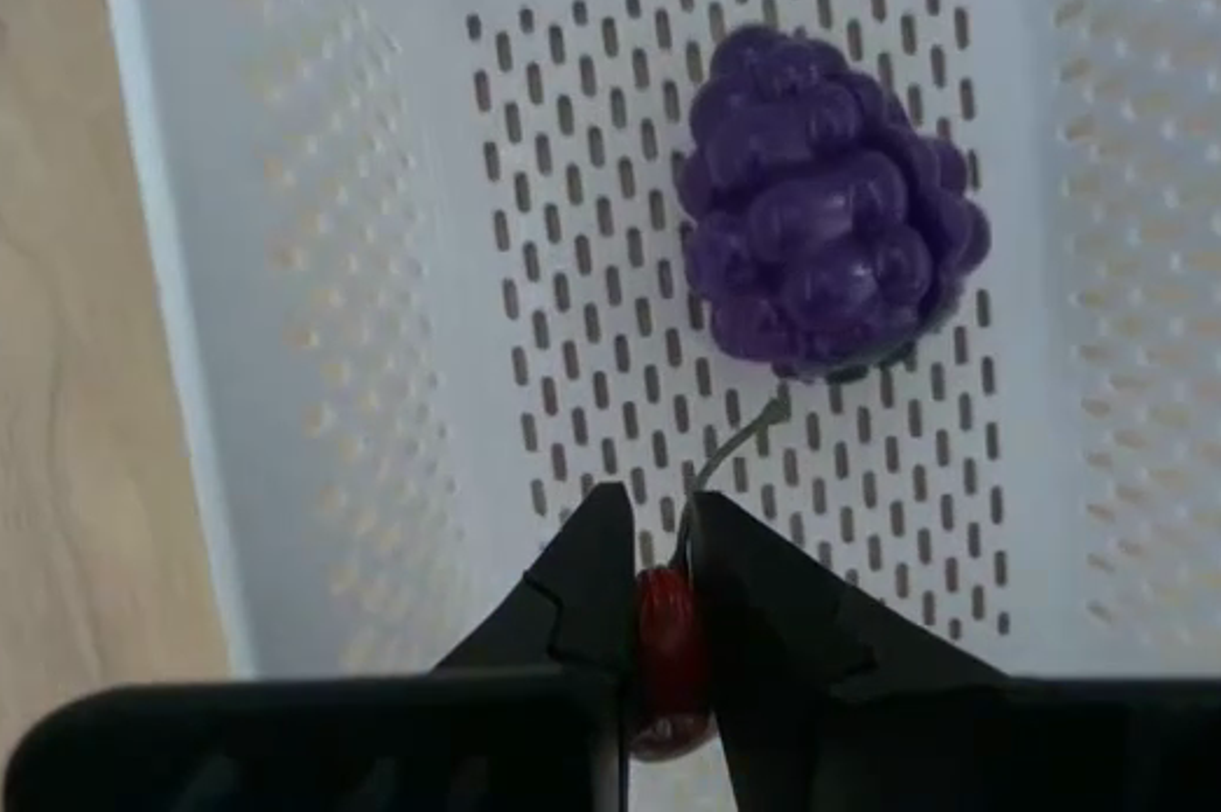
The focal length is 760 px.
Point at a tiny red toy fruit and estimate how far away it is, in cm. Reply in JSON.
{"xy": [675, 731], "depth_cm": 8.2}
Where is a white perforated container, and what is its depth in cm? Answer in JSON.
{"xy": [409, 136], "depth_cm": 14.5}
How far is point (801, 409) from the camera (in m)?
0.155
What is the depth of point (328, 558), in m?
0.098
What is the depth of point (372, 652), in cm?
10.8
